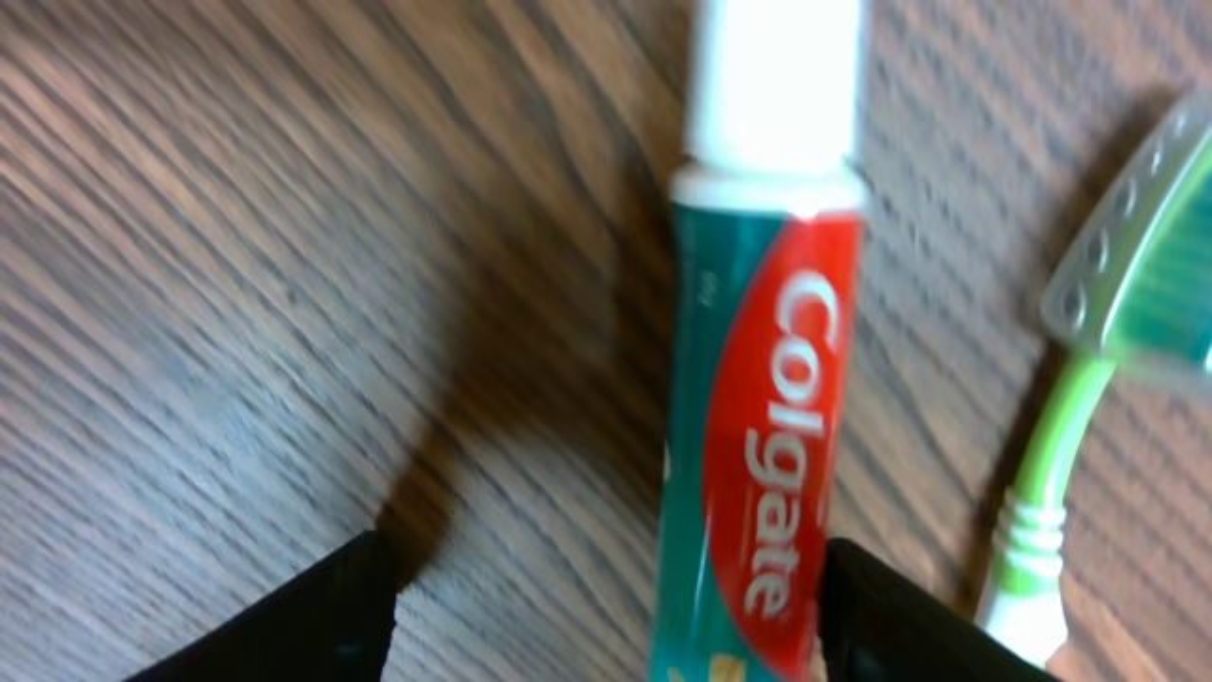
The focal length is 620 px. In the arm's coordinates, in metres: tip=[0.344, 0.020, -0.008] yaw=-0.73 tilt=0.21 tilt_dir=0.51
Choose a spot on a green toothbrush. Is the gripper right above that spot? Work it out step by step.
Green toothbrush: pixel (1125, 309)
Going straight down, the gripper lands at: (599, 547)
Error right in the picture ≈ 0.068 m
Error up in the picture ≈ 0.042 m
Picture right, in the arm's axes = (cos(yaw), sin(yaw)) = (cos(-0.73), sin(-0.73)) = (0.745, -0.667)
Picture up, in the arm's axes = (-sin(yaw), cos(yaw)) = (0.667, 0.745)
Move = error right · picture right + error up · picture up = 0.068 · (0.745, -0.667) + 0.042 · (0.667, 0.745) = (0.079, -0.014) m
New position = tip + move = (0.344, 0.020) + (0.079, -0.014) = (0.423, 0.006) m
Distance to move = √(0.079² + (-0.014)²) = 0.080 m
Lined up (within 0.02 m)? 0.080 ≥ 0.02, so no
